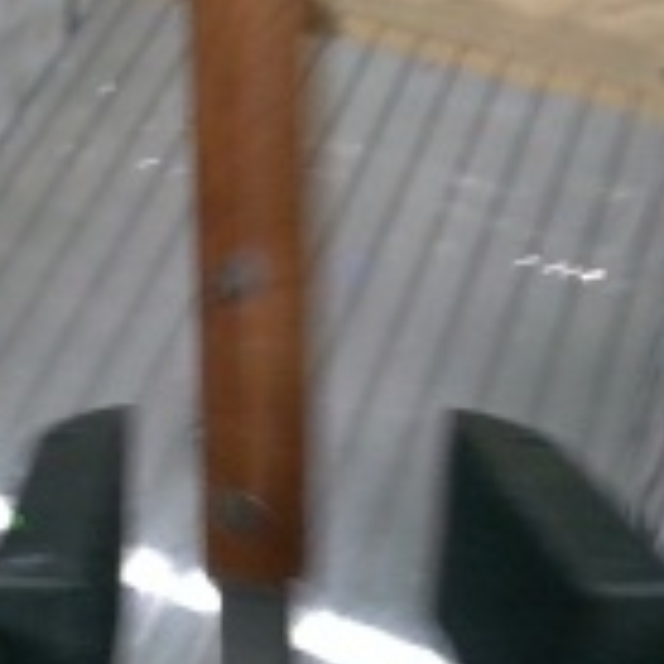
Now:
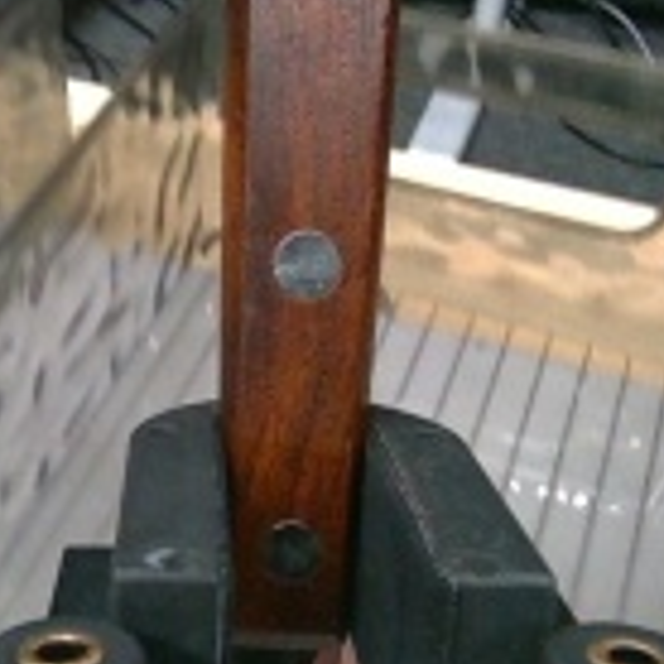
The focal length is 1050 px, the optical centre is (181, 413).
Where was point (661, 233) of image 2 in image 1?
out of view
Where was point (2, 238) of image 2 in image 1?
out of view
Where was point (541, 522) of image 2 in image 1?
[475, 261]
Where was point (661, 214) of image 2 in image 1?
out of view
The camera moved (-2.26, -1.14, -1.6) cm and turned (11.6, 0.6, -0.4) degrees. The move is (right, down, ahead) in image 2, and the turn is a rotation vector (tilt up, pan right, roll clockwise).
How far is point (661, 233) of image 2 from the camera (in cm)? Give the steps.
Match in image 1: out of view, so can't triangulate
Depth ≈ 25.1 cm
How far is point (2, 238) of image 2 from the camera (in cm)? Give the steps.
Match in image 1: out of view, so can't triangulate
Depth ≈ 19.5 cm
